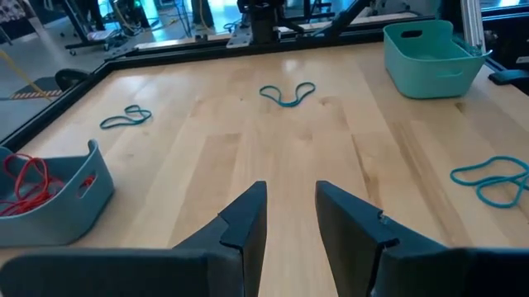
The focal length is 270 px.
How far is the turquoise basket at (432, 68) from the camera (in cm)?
34.9
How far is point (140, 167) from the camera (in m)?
0.334
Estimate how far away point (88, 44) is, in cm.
377.8
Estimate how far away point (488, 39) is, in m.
0.520
